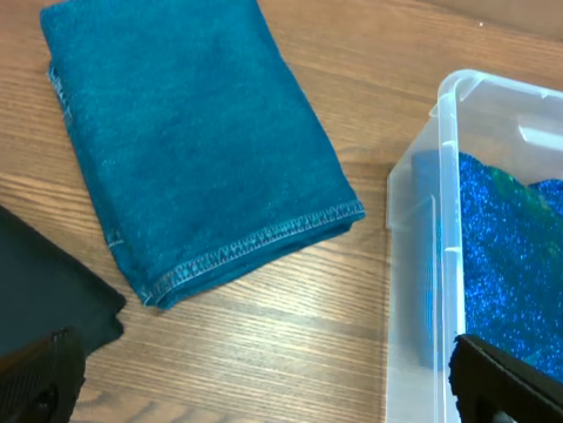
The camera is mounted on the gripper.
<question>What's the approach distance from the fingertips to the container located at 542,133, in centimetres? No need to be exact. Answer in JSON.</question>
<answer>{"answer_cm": 26}</answer>
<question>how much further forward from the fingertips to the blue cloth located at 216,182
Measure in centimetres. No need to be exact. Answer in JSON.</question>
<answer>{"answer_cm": 22}</answer>
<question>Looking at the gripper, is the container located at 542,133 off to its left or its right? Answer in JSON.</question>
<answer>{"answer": "right"}</answer>
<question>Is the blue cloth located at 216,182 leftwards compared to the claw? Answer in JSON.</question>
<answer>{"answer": true}</answer>
